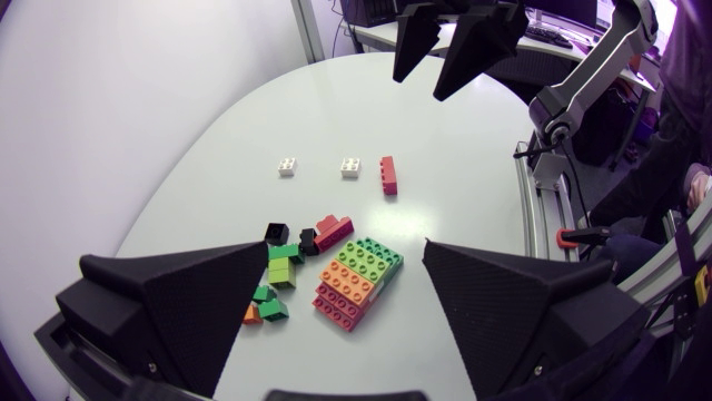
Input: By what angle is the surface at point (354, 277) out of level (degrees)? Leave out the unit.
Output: 2
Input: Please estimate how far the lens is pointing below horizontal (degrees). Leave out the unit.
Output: 52
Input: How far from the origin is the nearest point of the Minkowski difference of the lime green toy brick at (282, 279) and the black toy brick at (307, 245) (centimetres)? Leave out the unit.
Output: 2.8
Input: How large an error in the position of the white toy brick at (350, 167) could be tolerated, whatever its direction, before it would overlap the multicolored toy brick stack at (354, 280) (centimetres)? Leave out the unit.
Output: 15.4
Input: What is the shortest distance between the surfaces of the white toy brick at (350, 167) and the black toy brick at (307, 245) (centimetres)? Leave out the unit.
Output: 13.3
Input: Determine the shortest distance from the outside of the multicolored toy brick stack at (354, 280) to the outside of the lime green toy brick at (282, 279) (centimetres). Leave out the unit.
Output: 4.2
